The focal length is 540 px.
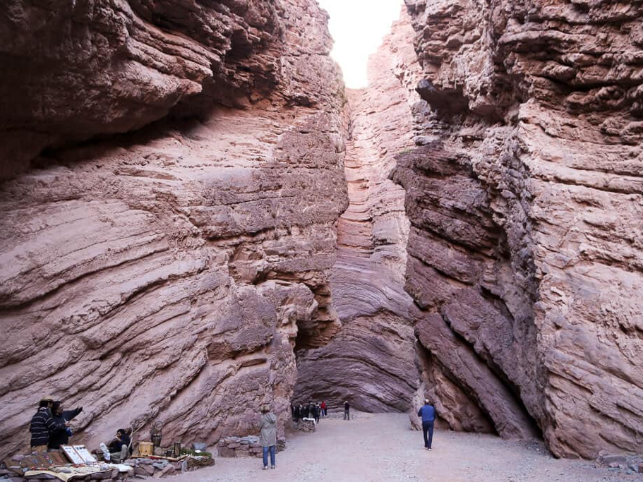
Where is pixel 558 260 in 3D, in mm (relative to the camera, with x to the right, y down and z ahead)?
(4047, 325, 9168)

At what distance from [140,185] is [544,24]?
8428 mm

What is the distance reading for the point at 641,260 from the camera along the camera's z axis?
7.98 meters

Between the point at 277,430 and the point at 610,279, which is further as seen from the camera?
the point at 277,430

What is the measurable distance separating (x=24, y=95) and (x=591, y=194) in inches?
351

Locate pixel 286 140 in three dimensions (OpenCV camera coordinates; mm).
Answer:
(-913, -2599, 14123)

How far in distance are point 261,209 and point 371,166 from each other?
17560 mm

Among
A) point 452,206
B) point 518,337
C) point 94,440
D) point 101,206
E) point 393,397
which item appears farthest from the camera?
point 393,397

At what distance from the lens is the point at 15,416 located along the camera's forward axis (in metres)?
7.38

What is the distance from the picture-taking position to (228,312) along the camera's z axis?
11.4 metres

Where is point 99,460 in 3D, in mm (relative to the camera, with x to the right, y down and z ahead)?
(-3106, 3079, 7707)

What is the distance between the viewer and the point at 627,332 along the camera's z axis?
781cm

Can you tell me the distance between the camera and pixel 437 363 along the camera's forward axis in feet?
49.9

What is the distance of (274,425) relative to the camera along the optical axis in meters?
9.09

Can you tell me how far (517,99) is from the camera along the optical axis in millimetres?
11973

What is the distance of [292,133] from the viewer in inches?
565

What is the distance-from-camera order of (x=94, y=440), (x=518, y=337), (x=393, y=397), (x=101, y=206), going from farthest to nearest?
(x=393, y=397) > (x=518, y=337) > (x=101, y=206) > (x=94, y=440)

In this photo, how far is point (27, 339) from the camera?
7.91 metres

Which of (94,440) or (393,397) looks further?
(393,397)

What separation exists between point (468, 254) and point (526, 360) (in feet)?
12.7

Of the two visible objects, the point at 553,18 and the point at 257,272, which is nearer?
the point at 553,18

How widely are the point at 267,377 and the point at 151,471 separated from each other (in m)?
4.44

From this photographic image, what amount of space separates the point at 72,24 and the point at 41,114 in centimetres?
153
